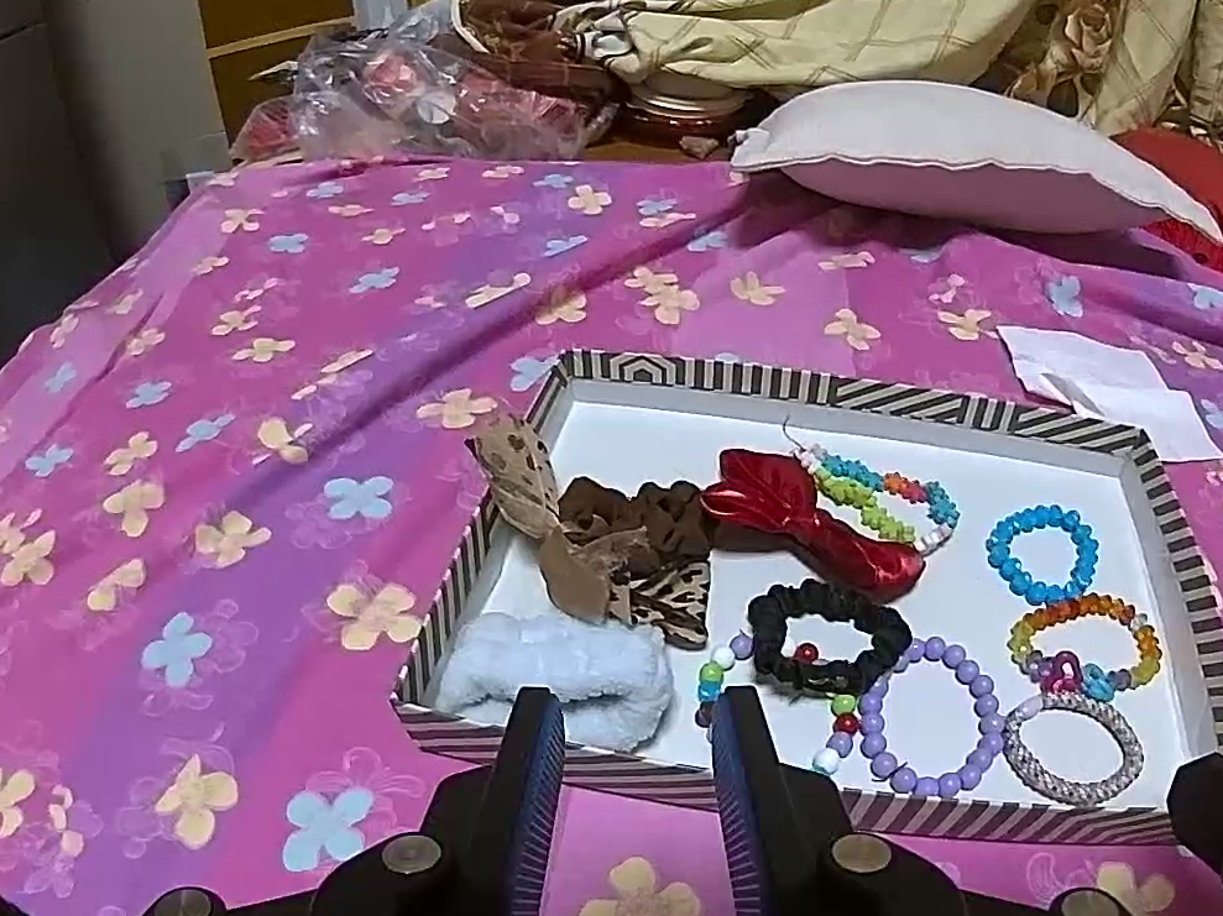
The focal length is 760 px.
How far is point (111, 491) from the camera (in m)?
0.36
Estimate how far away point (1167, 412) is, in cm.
41.3
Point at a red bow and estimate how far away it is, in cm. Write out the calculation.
Position in the image: (767, 491)
Opposite edges: (720, 471), (919, 573)
Size in pixels = √((919 − 720)² + (573 − 471)²) = 224 px
True size ≈ 10.6 cm
Depth = focal length × true size / size in pixels = 760 × 10.6 / 224 = 36.0 cm
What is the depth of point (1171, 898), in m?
0.21
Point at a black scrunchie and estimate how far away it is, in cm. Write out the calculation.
Position in the image: (774, 608)
Opposite edges: (747, 607), (889, 671)
Size in pixels = √((889 − 747)² + (671 − 607)²) = 156 px
True size ≈ 6.4 cm
Depth = focal length × true size / size in pixels = 760 × 6.4 / 156 = 31.2 cm
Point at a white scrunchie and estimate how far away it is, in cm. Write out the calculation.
Position in the image: (610, 680)
Opposite edges: (452, 653), (671, 697)
Size in pixels = √((671 − 452)² + (697 − 653)²) = 223 px
True size ≈ 7.9 cm
Depth = focal length × true size / size in pixels = 760 × 7.9 / 223 = 26.9 cm
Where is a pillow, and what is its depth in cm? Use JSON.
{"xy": [939, 150], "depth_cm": 49.7}
